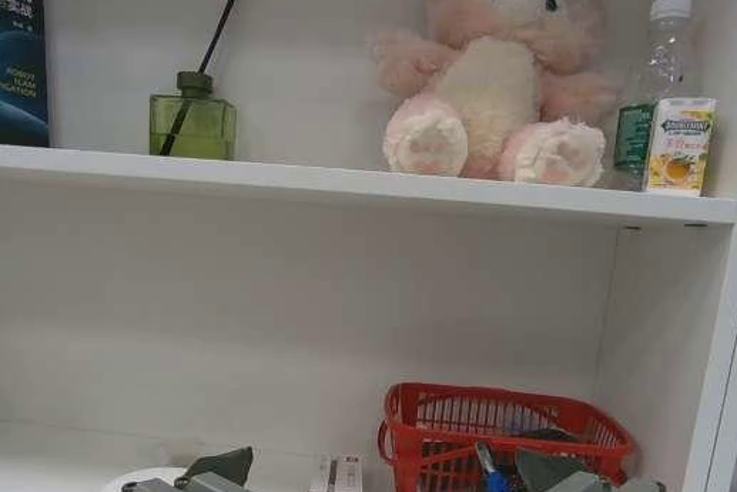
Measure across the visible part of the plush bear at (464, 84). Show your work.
True span ≈ 22.4 cm
Opposite edges: (382, 84), (610, 84)
Span in pixels = 610 - 382 = 228 px
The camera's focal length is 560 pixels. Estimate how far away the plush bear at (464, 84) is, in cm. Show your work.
Distance = focal length · true span / span in pixels = 560 · 22.4 / 228 = 55.0 cm
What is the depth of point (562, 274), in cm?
67.7
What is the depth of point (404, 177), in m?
0.441
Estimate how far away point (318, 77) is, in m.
0.662
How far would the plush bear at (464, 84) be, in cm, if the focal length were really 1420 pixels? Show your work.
Distance = focal length · true span / span in pixels = 1420 · 22.4 / 228 = 139.5 cm
